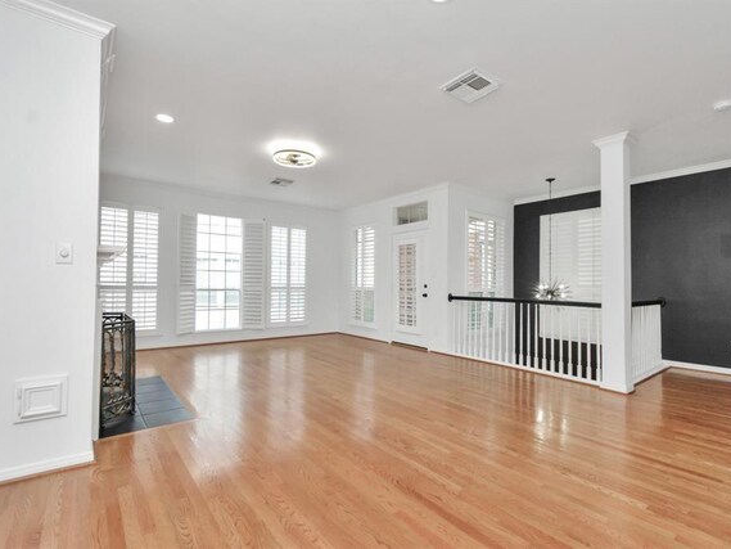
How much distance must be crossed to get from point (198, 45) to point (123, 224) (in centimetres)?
407

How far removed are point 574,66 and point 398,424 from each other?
2940mm

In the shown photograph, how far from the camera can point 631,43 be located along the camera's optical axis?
7.86 ft

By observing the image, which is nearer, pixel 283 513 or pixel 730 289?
pixel 283 513

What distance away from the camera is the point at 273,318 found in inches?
277

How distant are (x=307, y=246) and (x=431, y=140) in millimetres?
4085

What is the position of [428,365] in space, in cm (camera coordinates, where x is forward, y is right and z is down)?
(494, 84, 122)

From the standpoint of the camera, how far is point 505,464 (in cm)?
227

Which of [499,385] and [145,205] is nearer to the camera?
[499,385]

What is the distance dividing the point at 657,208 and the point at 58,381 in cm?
678

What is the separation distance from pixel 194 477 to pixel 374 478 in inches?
39.8

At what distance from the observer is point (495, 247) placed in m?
6.62

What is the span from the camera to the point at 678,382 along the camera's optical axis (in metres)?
4.24

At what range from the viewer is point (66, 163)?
2.20 metres

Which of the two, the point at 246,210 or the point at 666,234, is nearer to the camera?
the point at 666,234

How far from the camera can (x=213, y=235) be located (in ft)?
21.2

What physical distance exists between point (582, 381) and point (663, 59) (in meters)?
3.10

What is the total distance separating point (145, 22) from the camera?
225 cm

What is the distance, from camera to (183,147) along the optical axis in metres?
4.30

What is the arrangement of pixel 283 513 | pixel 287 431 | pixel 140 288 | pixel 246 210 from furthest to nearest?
1. pixel 246 210
2. pixel 140 288
3. pixel 287 431
4. pixel 283 513

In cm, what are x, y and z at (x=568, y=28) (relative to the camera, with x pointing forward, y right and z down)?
(227, 124, -150)

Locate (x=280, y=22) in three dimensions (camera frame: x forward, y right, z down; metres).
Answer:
(2.24, -0.51, -1.52)

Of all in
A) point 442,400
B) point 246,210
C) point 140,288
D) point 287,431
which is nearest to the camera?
point 287,431
